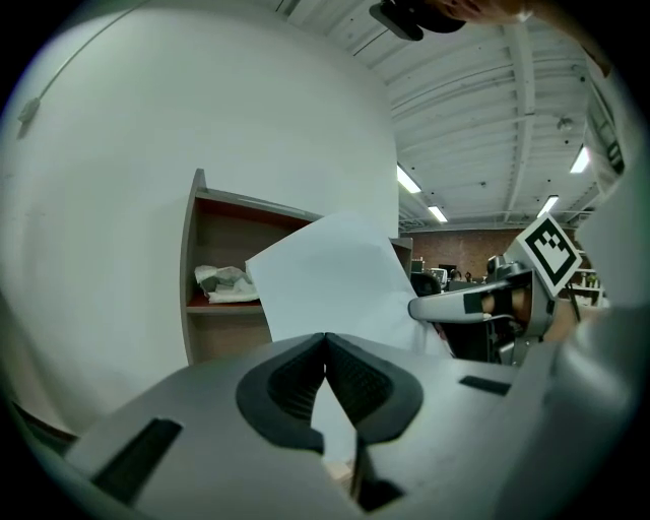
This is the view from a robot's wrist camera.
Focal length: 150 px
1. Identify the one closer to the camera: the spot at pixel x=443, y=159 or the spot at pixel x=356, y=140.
the spot at pixel x=356, y=140
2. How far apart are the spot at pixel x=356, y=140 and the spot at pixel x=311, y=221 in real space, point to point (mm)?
about 613 mm
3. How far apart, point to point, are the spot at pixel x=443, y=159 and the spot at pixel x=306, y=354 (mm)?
about 3000 mm
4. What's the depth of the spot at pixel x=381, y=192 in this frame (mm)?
about 780 mm
